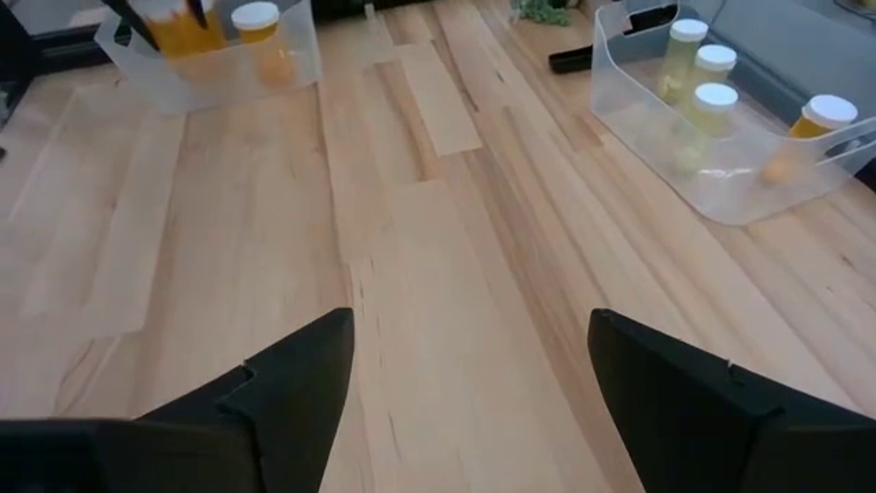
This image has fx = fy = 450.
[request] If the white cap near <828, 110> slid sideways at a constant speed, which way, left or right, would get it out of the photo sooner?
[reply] Right
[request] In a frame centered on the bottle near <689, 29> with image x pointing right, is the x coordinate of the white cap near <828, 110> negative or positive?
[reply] Positive
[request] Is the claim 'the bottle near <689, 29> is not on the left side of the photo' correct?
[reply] Yes
